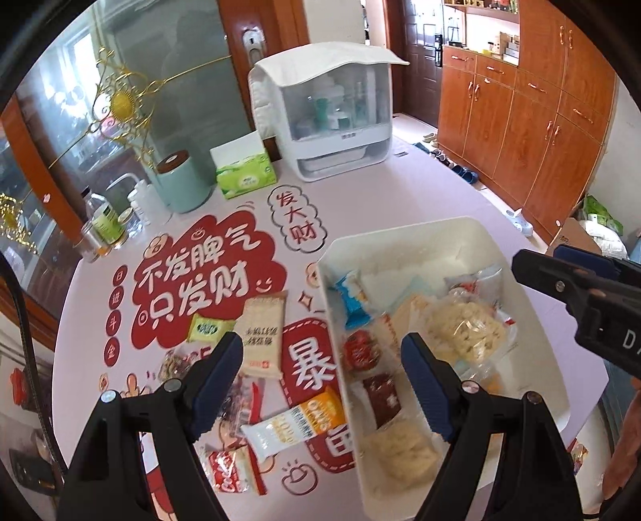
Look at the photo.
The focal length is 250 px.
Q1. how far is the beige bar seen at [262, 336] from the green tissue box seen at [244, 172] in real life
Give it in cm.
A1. 36.7 centimeters

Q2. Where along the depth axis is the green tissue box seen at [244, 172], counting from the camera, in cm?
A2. 49.6 centimeters

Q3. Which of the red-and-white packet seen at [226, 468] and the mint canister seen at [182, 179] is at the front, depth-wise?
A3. The red-and-white packet

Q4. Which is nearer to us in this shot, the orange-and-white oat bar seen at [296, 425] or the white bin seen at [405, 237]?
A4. The orange-and-white oat bar

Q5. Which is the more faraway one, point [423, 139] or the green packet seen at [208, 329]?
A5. Point [423, 139]

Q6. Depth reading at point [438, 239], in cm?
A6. 32.5 centimeters

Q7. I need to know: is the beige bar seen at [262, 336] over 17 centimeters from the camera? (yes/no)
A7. Yes

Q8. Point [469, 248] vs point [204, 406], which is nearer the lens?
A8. Point [204, 406]

